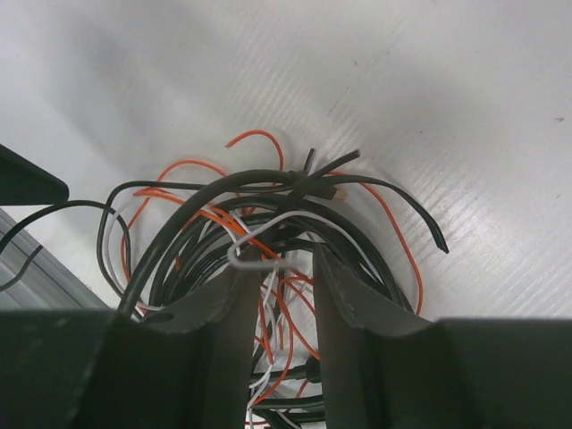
Estimate how far from the lens the surface at (72, 179) is.

0.236 meters

Could you estimate how far the surface at (296, 354) is from the camera?

0.218 meters

Give me the depth of the surface at (389, 135).

0.187 meters

What's the distance from my viewpoint to the surface at (304, 162)?

0.200 meters

Is the surface at (402, 61) or the surface at (350, 305) the nearer one?

The surface at (350, 305)

From the camera, how far is the surface at (457, 206)?

0.184 meters

